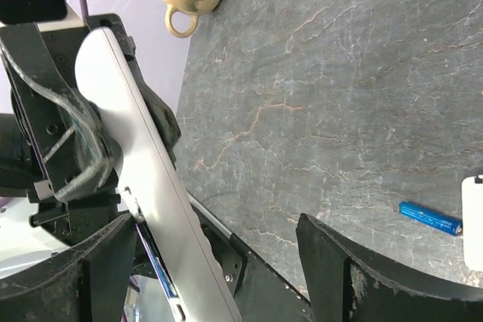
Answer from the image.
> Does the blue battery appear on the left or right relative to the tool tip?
right
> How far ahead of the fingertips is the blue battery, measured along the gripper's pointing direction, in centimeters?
3.7 cm
